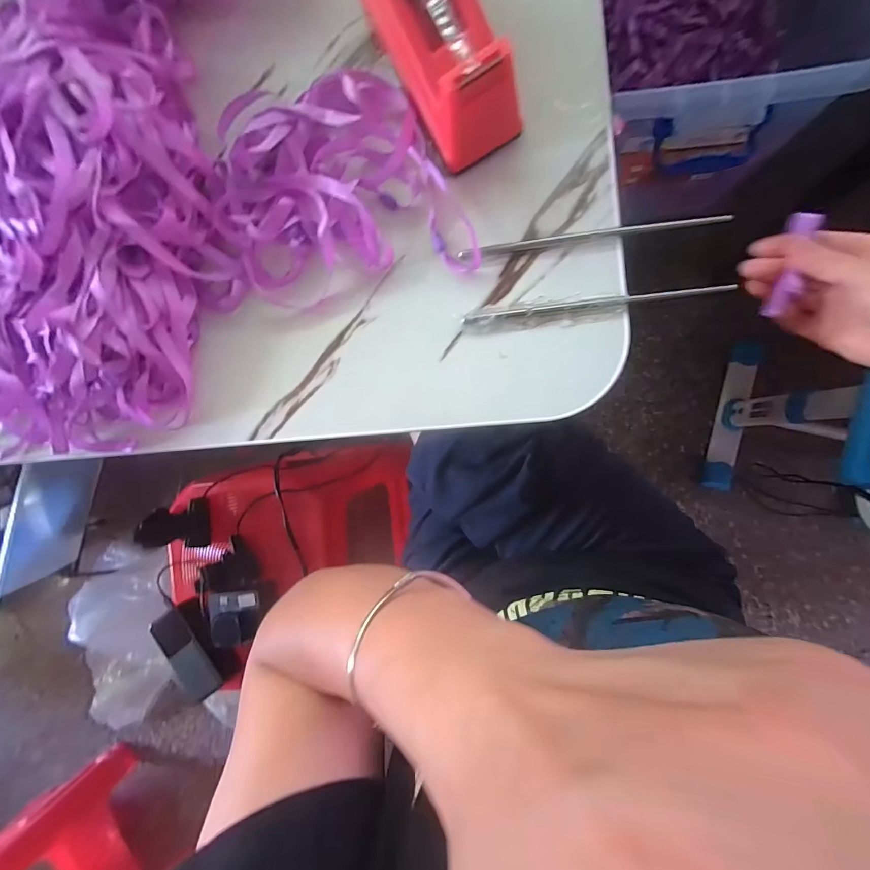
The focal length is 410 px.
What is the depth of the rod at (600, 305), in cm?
28.8
